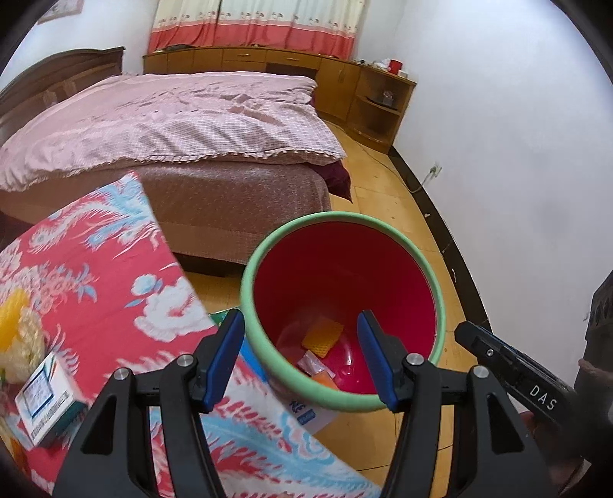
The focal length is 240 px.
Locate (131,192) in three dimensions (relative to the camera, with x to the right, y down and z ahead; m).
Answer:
(-0.241, -0.085, 0.257)

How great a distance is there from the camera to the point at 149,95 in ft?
2.93

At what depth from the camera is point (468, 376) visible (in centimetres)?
6.2

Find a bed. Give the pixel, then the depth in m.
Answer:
[172, 126], 0.520 m

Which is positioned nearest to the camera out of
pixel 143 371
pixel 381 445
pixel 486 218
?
pixel 143 371

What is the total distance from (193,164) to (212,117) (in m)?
0.17

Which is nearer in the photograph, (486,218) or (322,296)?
(322,296)

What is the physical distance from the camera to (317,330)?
452 millimetres

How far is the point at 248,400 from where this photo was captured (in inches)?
5.42

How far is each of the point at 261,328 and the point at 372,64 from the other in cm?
306.1

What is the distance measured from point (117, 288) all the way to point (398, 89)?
2.50 meters

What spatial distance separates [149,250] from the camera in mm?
205

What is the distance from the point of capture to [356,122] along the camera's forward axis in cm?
217.0

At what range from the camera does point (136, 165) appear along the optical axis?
48.7 centimetres

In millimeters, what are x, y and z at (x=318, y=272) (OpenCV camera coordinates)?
(22, 30, 368)

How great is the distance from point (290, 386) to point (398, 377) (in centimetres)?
12.0

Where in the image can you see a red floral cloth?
(96, 276)

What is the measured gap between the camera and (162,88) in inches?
39.96

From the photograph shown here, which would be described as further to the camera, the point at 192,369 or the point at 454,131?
the point at 454,131
